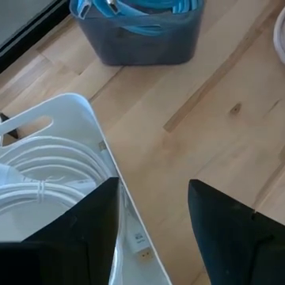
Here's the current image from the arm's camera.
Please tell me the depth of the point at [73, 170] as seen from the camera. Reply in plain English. The point at [73, 170] is at a depth of 23.7 cm.
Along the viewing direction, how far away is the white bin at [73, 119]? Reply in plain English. The depth at the white bin at [73, 119] is 23.6 cm.
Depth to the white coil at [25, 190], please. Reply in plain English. The range from the camera to the white coil at [25, 190] is 19.7 cm.
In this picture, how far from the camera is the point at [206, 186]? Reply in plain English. From the lens, the point at [206, 186] is about 9.8 cm away.
